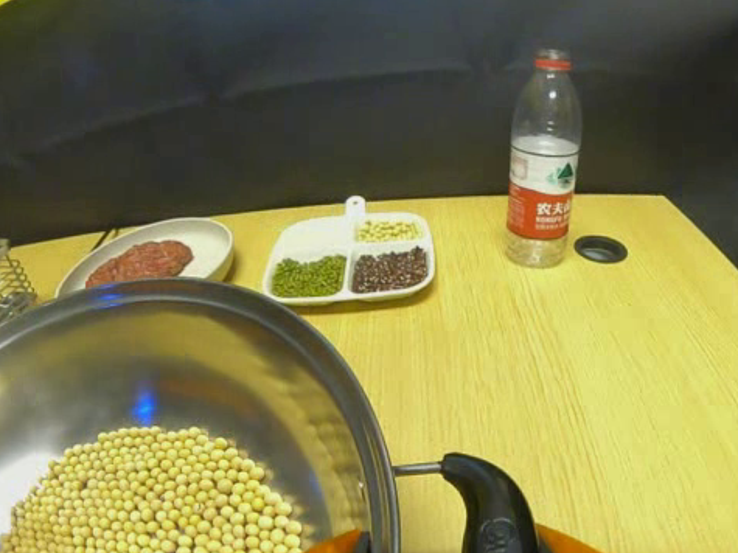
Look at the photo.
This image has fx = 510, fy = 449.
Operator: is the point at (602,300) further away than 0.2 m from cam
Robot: Yes
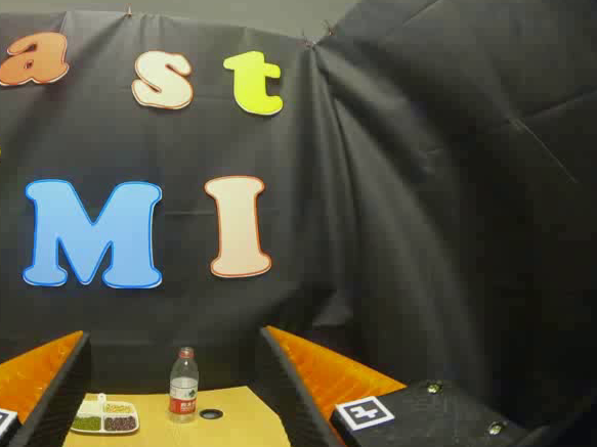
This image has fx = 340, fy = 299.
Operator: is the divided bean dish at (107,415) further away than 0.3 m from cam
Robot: Yes
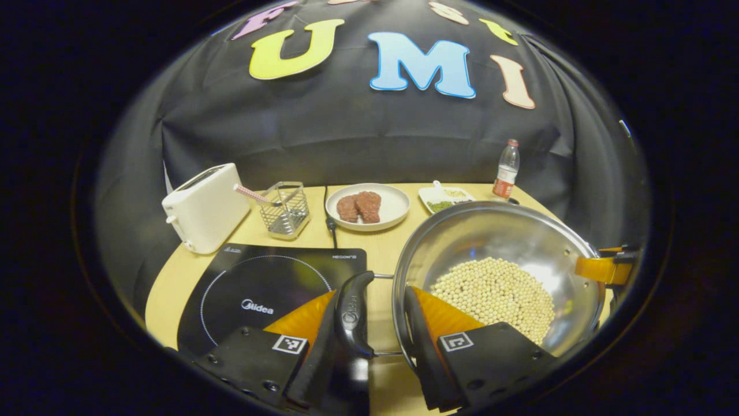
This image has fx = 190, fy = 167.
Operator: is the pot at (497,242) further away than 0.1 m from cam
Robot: Yes
